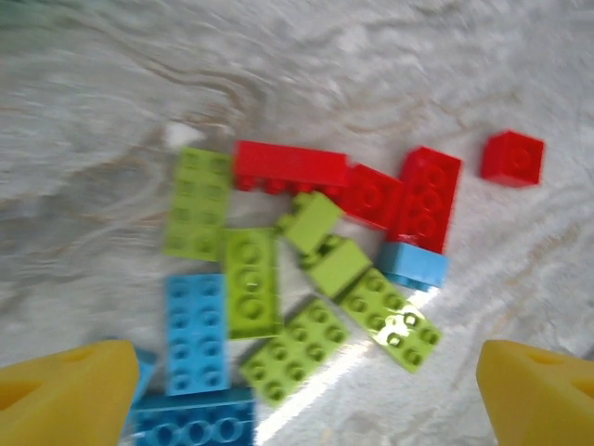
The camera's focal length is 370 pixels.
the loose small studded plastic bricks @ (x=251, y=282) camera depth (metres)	0.214
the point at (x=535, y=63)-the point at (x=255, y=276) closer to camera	point at (x=255, y=276)
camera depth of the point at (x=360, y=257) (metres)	0.206
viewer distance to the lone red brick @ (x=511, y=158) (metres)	0.241
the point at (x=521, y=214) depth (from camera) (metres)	0.266
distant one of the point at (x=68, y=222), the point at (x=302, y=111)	point at (x=302, y=111)
